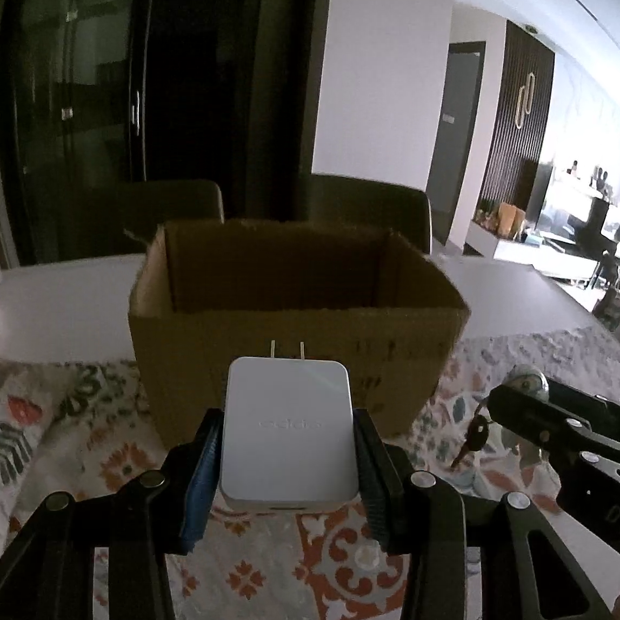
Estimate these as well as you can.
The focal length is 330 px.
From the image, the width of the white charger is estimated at 1.7 inches.
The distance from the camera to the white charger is 4.0 inches.
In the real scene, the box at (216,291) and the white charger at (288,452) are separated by 10.0 inches, point to point.
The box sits 13.0 inches from the camera.
